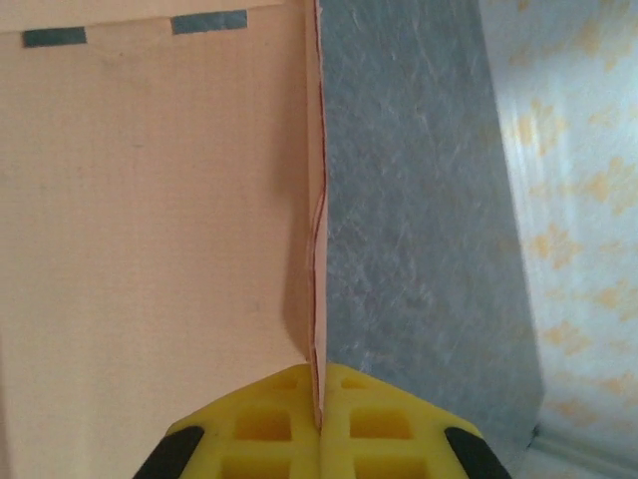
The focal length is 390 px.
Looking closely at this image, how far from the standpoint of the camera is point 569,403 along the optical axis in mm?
561

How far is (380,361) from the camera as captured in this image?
0.271 m

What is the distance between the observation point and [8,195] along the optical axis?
4.45 inches

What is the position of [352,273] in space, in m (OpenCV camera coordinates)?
(0.019, 0.024, 0.246)

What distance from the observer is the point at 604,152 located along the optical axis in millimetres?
373

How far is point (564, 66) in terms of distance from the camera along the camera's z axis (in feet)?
1.171

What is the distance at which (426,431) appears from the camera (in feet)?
0.207

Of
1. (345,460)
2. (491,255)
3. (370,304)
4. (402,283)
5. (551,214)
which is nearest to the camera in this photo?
(345,460)

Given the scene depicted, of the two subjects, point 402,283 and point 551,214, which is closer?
point 402,283

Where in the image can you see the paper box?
(150, 200)

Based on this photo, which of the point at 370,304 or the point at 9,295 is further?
the point at 370,304

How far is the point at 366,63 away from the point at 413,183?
93 millimetres

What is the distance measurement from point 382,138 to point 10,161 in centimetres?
20.5

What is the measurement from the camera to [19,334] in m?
0.117

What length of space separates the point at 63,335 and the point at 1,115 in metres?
0.067

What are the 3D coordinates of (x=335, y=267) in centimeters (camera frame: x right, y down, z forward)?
(0.7, 1.9, 23.5)

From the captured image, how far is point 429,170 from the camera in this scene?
311mm

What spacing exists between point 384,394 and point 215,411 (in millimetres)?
32
